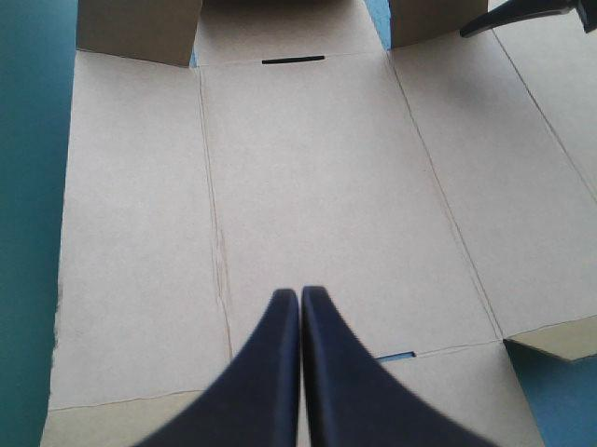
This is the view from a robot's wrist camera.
Tell me the distance between pixel (107, 248) and pixel (46, 90). Give it in millimeters. Tell me briefly.
About 165 mm.
What's the z-distance of pixel (544, 239) from the camera, in millimeters? Tell me briefly.
About 350 mm.
How long would a straight line from pixel (18, 217) to pixel (339, 20) be, in millimeters? Tell me briefly.
My estimate is 342 mm.
Give me the range from the camera to pixel (524, 146). Give it in millimeters. Tell me briefly.
Roughly 400 mm from the viewpoint.
Estimate the distance that separates pixel (403, 160) and pixel (524, 146). Give it in millimeters. Tell me briefly.
They're about 110 mm apart.
